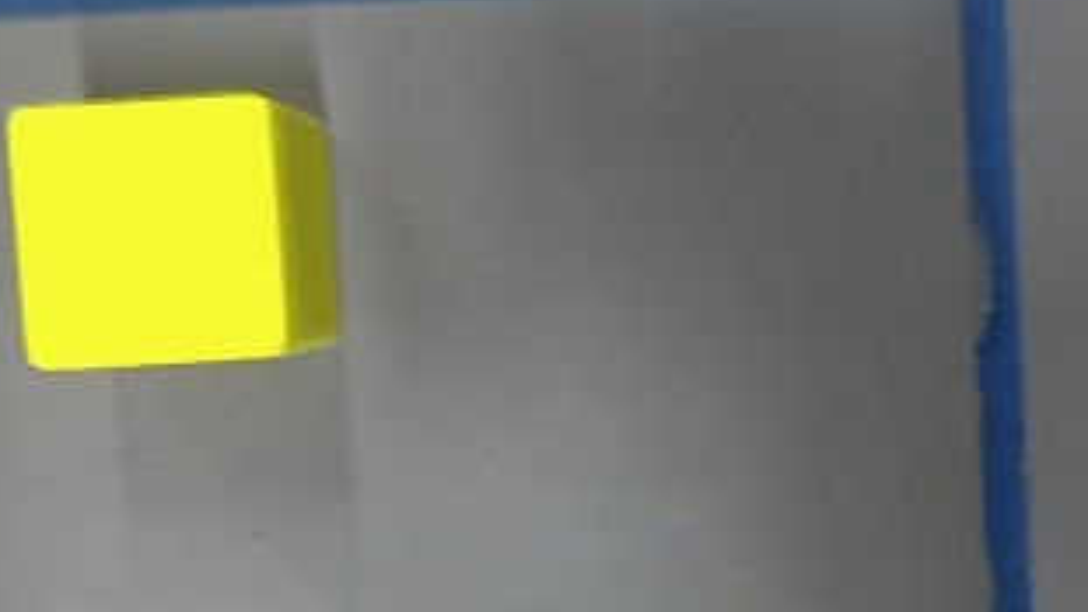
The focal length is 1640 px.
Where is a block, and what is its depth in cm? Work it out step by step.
Position in the image: (176, 215)
Endpoints: (165, 100), (182, 361)
Size in the image = √((182 - 165)² + (361 - 100)²) = 262 px
Physical size ≈ 4.8 cm
Distance = focal length · physical size / size in the image = 1640 · 4.8 / 262 = 30.0 cm
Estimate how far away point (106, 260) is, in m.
0.302
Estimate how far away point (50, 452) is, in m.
0.357
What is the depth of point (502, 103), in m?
0.352
